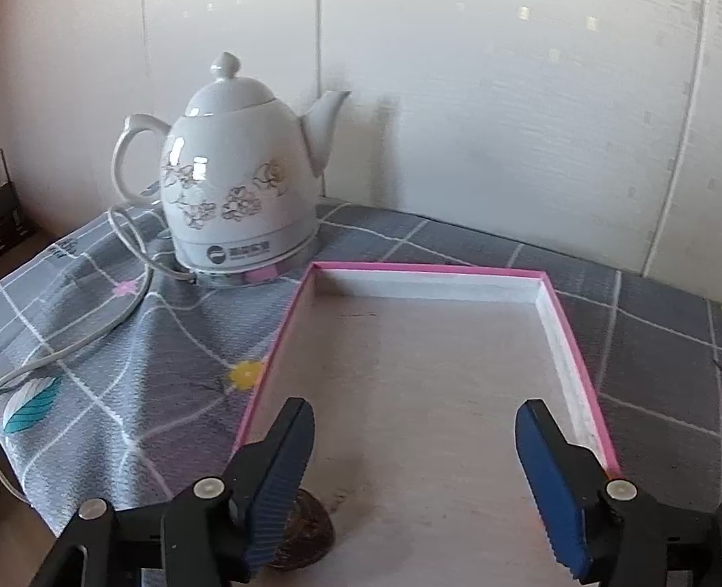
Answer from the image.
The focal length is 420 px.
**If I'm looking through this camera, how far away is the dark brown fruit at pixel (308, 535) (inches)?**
6.5

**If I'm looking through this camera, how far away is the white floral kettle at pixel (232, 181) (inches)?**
12.7

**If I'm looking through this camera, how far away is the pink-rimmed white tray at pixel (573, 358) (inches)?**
9.3

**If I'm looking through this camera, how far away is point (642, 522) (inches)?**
2.2

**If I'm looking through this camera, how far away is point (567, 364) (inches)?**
9.7

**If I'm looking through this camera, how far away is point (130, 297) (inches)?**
14.3

